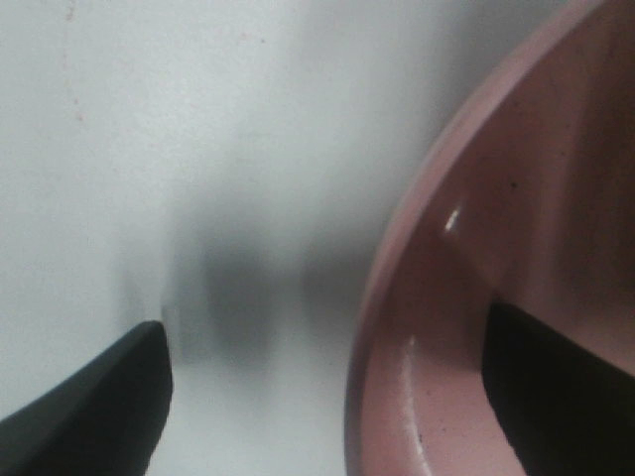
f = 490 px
Could you check if the pink plate seen at 398,288 is closer to the camera than 23 cm? (yes/no) -> yes
The spot at pixel 163,106 is how far from the camera? No need to be exact. -> Looks like 11 cm.
is the spot at pixel 316,442 more distant from the lens than the spot at pixel 83,449
(yes/no) -> yes
The spot at pixel 16,393: more than 30 cm from the lens or not? (yes/no) -> no
More than 7 cm between the camera and the spot at pixel 203,303? (yes/no) -> yes
What's the depth to the spot at pixel 438,241? No need to be exact. -> About 11 cm.
